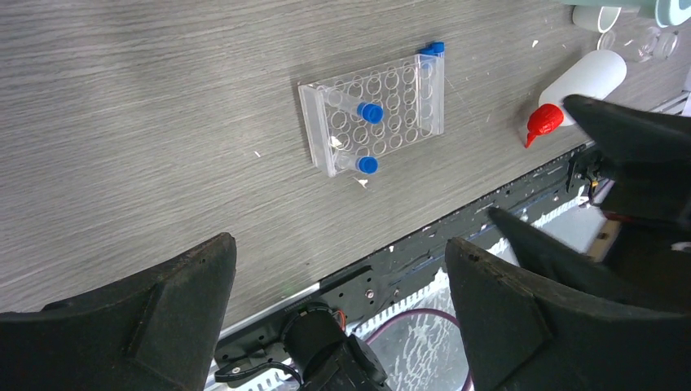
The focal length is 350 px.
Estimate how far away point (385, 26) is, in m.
0.316
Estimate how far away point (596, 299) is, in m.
0.079
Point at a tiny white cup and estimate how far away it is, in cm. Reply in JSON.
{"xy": [593, 18], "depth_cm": 42.1}
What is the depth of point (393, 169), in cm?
39.3
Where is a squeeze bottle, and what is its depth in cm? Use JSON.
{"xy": [596, 75], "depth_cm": 44.6}
